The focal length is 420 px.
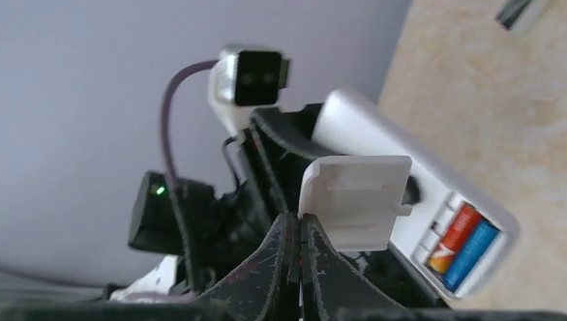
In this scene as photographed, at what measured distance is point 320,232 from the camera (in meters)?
0.120

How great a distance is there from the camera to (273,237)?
0.115 metres

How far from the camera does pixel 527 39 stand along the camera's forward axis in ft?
1.402

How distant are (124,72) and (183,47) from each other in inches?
3.85

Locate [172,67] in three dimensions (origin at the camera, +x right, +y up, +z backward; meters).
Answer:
(-0.173, 0.147, -0.672)

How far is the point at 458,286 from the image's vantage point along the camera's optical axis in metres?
0.199

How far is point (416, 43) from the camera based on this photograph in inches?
24.63

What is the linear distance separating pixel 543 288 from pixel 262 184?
0.288 m

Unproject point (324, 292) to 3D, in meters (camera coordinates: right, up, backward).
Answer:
(0.008, -0.025, -0.079)

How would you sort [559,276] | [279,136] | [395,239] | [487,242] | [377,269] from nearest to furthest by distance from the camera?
[487,242] < [395,239] < [279,136] < [559,276] < [377,269]

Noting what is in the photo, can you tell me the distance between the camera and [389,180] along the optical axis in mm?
132

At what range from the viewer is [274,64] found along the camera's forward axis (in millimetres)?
309

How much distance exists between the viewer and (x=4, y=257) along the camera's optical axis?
0.734m

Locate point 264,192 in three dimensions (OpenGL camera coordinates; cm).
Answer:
(-1.2, -2.1, -27.3)

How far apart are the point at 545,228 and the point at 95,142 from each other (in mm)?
639

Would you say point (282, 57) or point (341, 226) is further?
point (282, 57)

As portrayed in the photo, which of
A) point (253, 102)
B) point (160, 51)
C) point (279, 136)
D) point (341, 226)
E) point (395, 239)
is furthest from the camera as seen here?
point (160, 51)

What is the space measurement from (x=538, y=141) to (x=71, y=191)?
686mm

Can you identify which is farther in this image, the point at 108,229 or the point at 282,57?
the point at 108,229

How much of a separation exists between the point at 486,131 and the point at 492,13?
0.477ft

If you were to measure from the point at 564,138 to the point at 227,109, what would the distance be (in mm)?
309

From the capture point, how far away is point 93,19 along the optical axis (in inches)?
24.47

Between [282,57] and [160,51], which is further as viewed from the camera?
[160,51]
